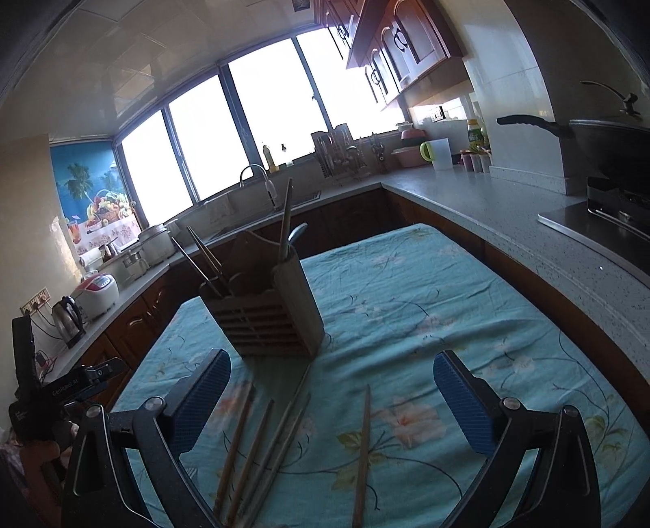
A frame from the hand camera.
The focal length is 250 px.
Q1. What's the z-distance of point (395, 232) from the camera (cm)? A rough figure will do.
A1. About 64 cm.

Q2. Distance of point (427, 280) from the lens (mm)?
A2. About 405 mm.

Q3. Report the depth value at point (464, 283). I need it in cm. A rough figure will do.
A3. About 36 cm.

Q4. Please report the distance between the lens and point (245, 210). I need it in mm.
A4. About 1801 mm.

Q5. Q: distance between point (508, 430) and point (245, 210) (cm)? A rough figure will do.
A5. About 197 cm.

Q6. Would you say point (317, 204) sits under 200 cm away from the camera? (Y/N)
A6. Y.

